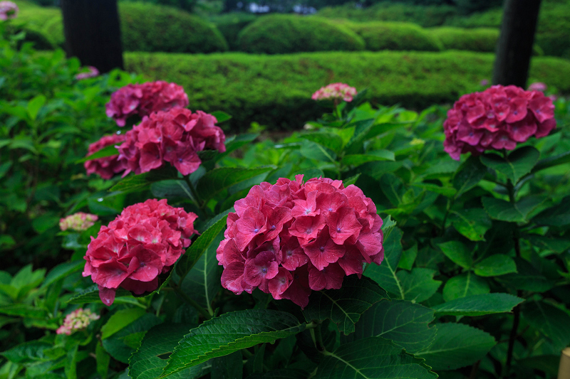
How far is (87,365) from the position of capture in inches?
49.5

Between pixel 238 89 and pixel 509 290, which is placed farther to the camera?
pixel 238 89

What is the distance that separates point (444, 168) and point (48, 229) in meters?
2.76

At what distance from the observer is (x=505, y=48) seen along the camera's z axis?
374 cm

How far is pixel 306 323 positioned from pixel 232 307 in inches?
21.4

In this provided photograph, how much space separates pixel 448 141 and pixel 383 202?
13.2 inches

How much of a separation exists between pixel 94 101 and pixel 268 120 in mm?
6213

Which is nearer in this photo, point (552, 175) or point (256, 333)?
point (256, 333)

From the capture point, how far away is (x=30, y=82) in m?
3.12

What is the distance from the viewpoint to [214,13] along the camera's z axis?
22.7 m

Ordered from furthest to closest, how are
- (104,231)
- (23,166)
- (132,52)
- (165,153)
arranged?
(132,52) → (23,166) → (165,153) → (104,231)

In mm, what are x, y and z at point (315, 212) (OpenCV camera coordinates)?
(54, 40, 612)

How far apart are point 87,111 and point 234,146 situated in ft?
5.73

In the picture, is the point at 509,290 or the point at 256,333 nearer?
the point at 256,333

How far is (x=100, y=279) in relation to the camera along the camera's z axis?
77 centimetres

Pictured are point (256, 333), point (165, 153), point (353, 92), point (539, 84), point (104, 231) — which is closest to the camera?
point (256, 333)

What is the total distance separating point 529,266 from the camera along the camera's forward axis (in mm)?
1224

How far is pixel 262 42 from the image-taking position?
11.6 m

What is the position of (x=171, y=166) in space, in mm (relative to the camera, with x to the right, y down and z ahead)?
(-369, -76, 1136)

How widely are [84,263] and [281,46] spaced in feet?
38.1

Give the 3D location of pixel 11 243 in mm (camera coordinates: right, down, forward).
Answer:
(-1985, 393, 2541)

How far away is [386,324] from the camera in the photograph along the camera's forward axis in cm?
82

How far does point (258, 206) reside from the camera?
0.65 meters
